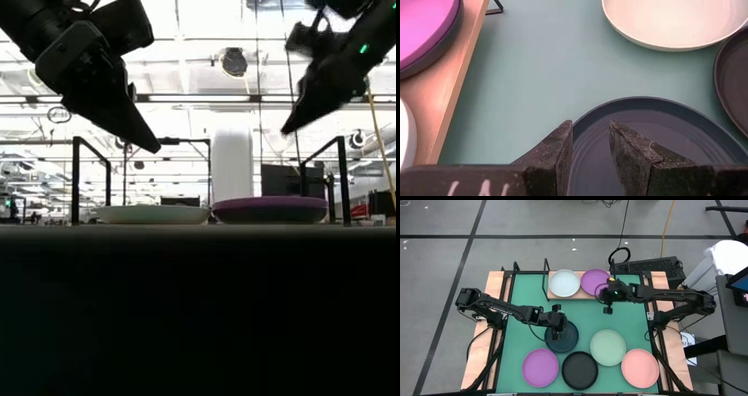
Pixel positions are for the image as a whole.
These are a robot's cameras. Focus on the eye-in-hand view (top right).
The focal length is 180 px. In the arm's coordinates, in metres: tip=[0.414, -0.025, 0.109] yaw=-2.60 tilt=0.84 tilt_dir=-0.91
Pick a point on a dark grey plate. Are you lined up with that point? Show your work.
Dark grey plate: pixel (433, 51)
Going straight down, the gripper lands at: (596, 157)
Gap right in the picture: about -0.199 m
Gap up in the picture: about 0.123 m
Picture right, in the arm's axes = (cos(yaw), sin(yaw)) = (cos(-2.60), sin(-2.60)) = (-0.857, -0.516)
Picture up, in the arm's axes = (-sin(yaw), cos(yaw)) = (0.516, -0.857)
Move = gap right * picture right + gap up * picture up = -0.199 * (-0.857, -0.516) + 0.123 * (0.516, -0.857) = (0.234, -0.003) m
Goal = tip + move = (0.414, -0.025) + (0.234, -0.003) = (0.648, -0.028) m
Distance to move = sqrt(0.234^2 + (-0.003)^2) = 0.234 m
Lined up (within 0.02 m)? 0.234 >= 0.02, so no
